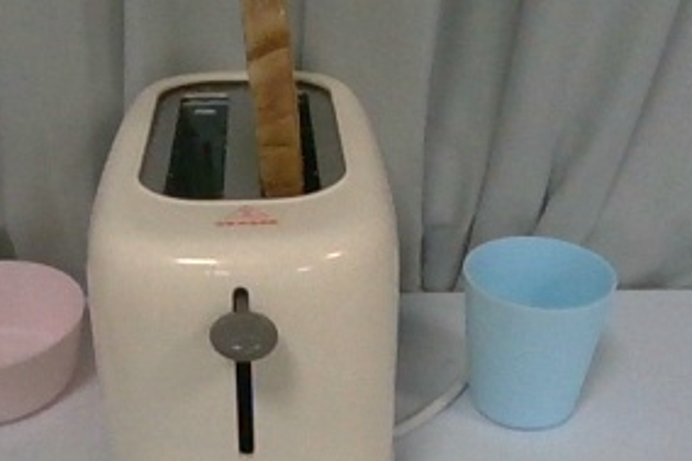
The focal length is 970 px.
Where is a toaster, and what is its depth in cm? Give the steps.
Pixel: (242, 303)
Edges: (93, 314), (395, 314)
Size in pixels = 395 - 93 = 302 px
Actual size ≈ 12.0 cm
Distance = focal length × actual size / size in pixels = 970 × 12.0 / 302 = 38.5 cm
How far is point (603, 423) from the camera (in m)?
0.515
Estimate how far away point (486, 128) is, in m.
0.551
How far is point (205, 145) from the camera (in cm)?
50.4
